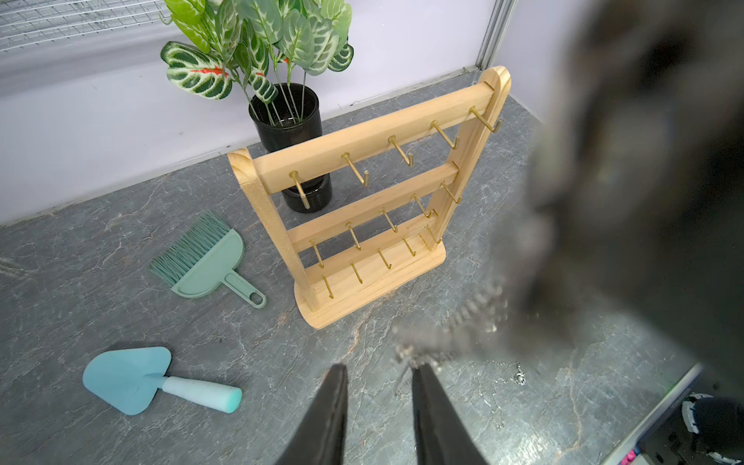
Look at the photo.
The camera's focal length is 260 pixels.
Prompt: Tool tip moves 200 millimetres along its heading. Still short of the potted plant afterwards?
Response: yes

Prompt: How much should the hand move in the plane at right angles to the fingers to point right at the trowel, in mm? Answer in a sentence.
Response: The offset is 320 millimetres left and 227 millimetres down.

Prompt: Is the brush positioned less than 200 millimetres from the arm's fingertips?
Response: no

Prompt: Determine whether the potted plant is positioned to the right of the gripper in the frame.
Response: no

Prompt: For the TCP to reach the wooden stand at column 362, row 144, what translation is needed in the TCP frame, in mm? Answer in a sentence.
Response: You'd move 10 millimetres left, 53 millimetres up and 140 millimetres forward.

